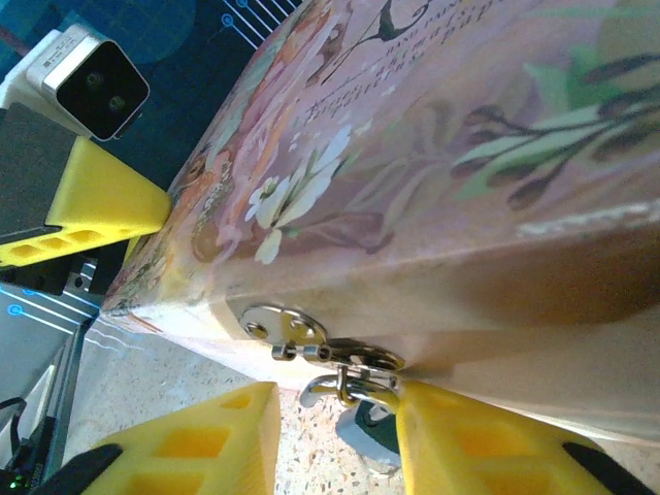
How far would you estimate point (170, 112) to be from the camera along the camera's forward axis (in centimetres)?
61.6

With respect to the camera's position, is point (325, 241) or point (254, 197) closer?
point (325, 241)

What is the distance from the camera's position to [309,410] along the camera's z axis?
16.9cm

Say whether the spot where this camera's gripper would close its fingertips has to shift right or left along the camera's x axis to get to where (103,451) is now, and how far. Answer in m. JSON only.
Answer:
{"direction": "left", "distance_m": 0.037}

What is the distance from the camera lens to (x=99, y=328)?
52.4 cm

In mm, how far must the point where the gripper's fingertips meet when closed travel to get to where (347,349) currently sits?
24

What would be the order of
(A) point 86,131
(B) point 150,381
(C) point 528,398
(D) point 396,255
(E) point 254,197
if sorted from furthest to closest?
1. (B) point 150,381
2. (A) point 86,131
3. (E) point 254,197
4. (C) point 528,398
5. (D) point 396,255

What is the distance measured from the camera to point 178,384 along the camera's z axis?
270 millimetres

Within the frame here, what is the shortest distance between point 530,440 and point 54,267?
0.216 metres

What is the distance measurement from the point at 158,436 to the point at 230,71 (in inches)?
26.15

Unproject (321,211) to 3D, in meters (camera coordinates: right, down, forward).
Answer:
(-0.002, -0.006, 0.065)

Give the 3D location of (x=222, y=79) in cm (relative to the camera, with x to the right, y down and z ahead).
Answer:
(-17.3, -27.2, 63.5)

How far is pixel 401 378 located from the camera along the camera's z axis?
3.50 inches

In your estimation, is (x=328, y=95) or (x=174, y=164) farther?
(x=174, y=164)

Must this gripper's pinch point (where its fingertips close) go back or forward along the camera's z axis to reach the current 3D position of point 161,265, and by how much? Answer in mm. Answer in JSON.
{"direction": "forward", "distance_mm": 28}

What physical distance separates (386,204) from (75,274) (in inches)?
8.85

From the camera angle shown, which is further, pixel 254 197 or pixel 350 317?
pixel 254 197

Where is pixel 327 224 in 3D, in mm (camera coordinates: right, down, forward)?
(-1, -4, 62)

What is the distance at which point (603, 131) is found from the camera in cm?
3.4

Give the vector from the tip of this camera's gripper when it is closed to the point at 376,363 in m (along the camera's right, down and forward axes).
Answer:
(0.007, -0.013, -0.017)

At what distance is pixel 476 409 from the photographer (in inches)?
2.91

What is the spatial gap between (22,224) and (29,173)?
0.018 m

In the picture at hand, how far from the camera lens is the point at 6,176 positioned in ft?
0.448

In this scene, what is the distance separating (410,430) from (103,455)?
5.1 centimetres

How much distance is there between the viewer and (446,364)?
0.225 feet

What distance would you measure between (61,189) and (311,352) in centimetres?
11.4

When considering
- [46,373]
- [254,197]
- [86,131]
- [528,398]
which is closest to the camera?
[528,398]
